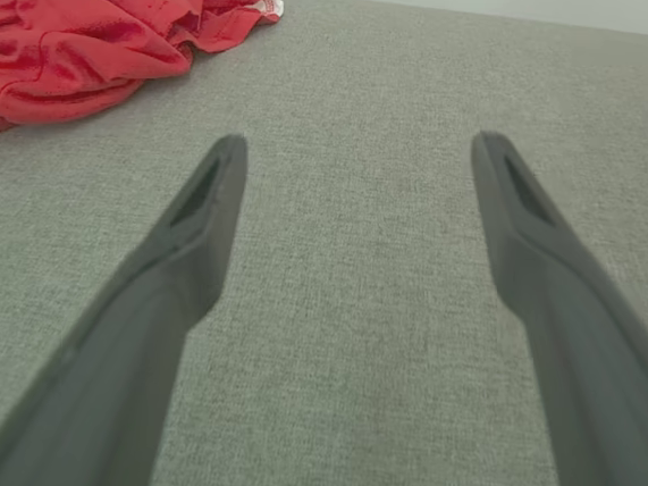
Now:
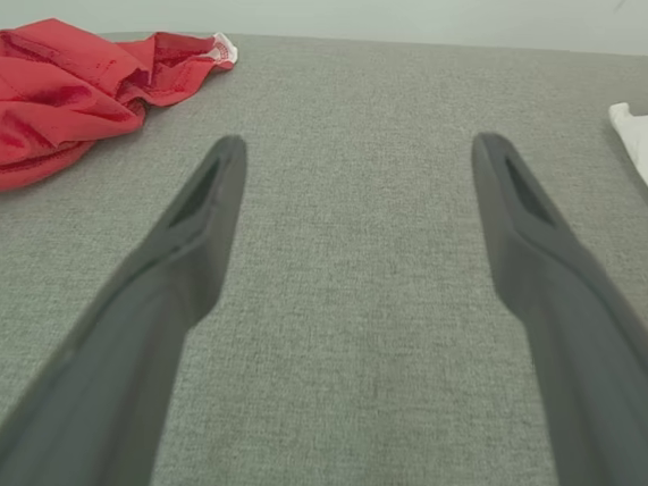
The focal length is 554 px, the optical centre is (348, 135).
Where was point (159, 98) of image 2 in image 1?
[207, 44]
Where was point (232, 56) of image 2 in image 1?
[277, 9]
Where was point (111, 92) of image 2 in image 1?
[163, 33]
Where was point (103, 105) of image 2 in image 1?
[155, 44]
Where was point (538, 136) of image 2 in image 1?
[592, 110]
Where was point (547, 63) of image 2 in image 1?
[600, 39]
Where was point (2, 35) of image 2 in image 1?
out of view
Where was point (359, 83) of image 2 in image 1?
[407, 45]
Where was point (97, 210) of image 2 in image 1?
[145, 149]
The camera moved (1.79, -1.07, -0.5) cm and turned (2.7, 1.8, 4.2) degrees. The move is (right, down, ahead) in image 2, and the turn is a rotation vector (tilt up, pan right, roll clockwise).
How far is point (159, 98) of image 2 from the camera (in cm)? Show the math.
Match in image 1: (207, 44)
Lens distortion: small
Without the rotation = (207, 44) rotated by (-2.7, -1.8, -4.2) degrees = (184, 81)
Shift in x = 184 - 159 = 25 px
Pixels from centre = 184 - 348 = -164 px
Depth = (focal length * move right - pixels from centre * move ahead) / shift = (554 * 1.79 - (-164) * (-0.5)) / 25 = (991.66 - 82) / 25 = 909.66 / 25 = 36.4 cm
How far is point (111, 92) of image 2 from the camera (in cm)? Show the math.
Match in image 1: (163, 33)
Lens distortion: small
Without the rotation = (163, 33) rotated by (-2.7, -1.8, -4.2) degrees = (139, 73)
Shift in x = 139 - 111 = 28 px
Pixels from centre = 139 - 348 = -209 px
Depth = (focal length * move right - pixels from centre * move ahead) / shift = (554 * 1.79 - (-209) * (-0.5)) / 28 = (991.66 - 104.5) / 28 = 887.16 / 28 = 31.7 cm
